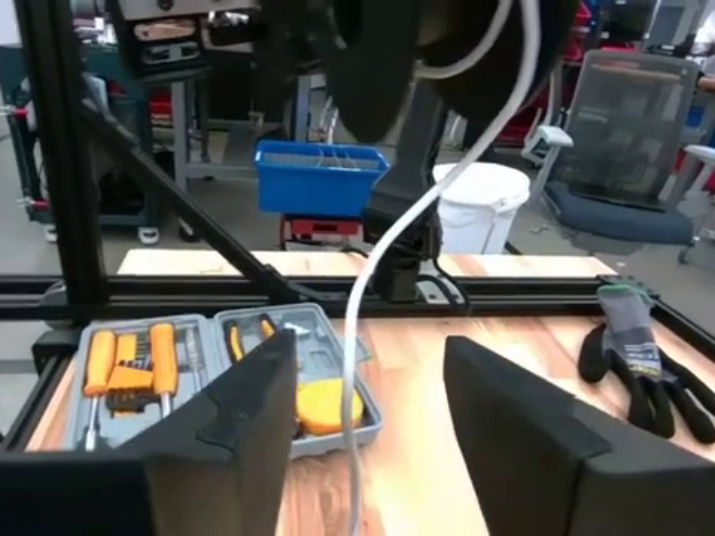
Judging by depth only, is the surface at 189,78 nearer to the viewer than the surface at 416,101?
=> Yes
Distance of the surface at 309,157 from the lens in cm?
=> 205.0cm
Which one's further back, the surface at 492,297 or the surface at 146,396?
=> The surface at 492,297
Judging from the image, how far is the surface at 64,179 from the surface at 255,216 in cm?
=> 214.4cm
